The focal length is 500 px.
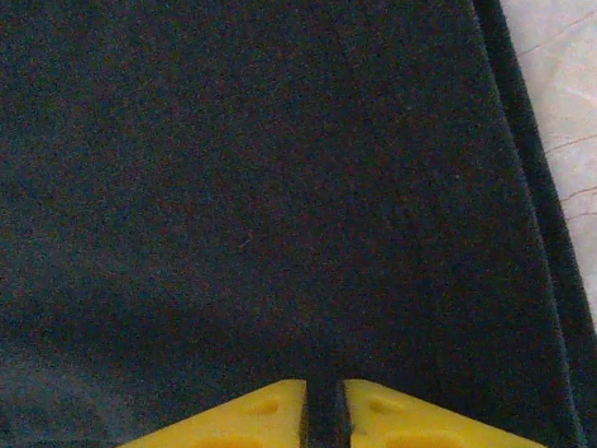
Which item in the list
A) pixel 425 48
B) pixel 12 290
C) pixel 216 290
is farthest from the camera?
pixel 12 290

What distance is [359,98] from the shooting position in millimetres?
91

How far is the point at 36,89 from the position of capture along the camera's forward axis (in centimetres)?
11.4

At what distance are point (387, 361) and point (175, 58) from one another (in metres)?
0.07

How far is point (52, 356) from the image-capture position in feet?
0.45

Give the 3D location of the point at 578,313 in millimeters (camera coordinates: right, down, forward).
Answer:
(53, 17, 92)

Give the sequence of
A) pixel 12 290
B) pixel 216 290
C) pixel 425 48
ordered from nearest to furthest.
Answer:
pixel 425 48, pixel 216 290, pixel 12 290

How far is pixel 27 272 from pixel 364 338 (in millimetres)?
90

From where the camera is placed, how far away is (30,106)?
0.12m

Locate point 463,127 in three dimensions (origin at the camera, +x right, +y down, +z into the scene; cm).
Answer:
(2.9, -1.7, 8.5)

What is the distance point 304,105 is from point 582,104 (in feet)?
0.16

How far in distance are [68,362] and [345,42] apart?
4.25 inches

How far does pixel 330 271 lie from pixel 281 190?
0.02 m

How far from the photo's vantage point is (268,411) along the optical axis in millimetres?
79

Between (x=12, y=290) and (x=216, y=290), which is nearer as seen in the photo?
(x=216, y=290)

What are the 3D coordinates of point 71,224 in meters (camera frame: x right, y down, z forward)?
(-0.054, 0.000, 0.120)

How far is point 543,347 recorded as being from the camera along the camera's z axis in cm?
9.1

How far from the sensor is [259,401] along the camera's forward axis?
8.1 centimetres

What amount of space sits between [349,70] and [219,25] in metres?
0.03

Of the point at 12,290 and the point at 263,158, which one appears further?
the point at 12,290

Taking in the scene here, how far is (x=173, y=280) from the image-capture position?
0.377ft

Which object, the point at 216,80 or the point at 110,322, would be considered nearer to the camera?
the point at 216,80

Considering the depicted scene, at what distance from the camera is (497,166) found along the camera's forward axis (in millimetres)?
85
